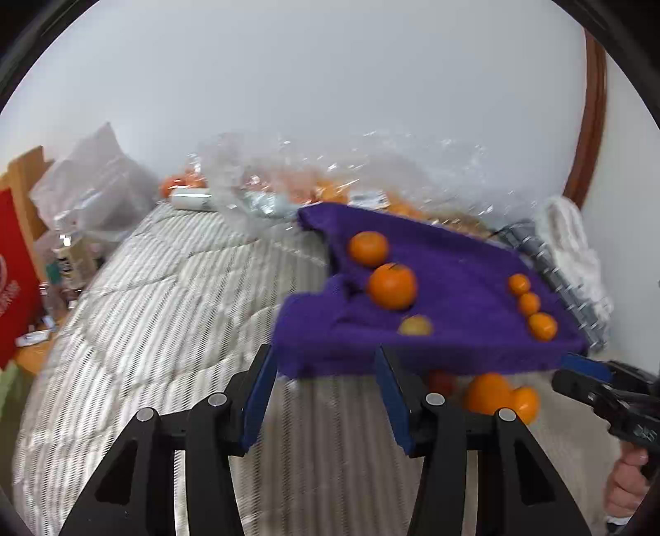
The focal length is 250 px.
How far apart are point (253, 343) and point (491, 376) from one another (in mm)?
178

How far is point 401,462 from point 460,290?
209mm

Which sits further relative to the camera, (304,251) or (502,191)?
(502,191)

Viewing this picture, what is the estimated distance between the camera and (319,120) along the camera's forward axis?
367mm

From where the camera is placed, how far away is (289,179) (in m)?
0.314

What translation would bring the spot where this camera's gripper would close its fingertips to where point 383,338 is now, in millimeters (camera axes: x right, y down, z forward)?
(35, -2, 19)

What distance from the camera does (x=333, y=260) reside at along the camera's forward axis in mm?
217

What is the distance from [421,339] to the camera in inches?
6.05

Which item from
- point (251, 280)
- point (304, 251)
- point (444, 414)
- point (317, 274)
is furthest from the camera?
point (304, 251)

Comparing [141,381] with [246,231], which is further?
[246,231]

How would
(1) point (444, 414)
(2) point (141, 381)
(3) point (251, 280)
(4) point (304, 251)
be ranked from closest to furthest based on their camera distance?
(1) point (444, 414) < (2) point (141, 381) < (3) point (251, 280) < (4) point (304, 251)

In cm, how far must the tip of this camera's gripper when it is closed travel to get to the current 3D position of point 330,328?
1.9

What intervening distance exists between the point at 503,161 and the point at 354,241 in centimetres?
46.0

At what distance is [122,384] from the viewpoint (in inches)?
4.68

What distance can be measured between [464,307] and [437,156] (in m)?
0.276

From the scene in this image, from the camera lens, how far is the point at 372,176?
1.197 ft

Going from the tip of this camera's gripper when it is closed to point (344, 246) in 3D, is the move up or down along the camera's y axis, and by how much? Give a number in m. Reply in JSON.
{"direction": "up", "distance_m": 0.074}

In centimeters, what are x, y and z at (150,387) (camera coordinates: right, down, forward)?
(-11.4, 6.6, 12.5)

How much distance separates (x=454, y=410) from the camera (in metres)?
0.068

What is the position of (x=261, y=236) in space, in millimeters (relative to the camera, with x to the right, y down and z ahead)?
(-75, -57, 285)

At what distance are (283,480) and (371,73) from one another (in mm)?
524

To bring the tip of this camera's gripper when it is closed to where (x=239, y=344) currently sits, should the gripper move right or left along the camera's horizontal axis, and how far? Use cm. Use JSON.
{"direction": "left", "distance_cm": 6.2}

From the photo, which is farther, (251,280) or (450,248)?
(450,248)

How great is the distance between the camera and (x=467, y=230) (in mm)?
390

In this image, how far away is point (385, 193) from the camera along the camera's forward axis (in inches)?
14.62

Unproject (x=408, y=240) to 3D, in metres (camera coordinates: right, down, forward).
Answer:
(0.107, -0.058, 0.316)

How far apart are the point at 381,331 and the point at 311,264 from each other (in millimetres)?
130
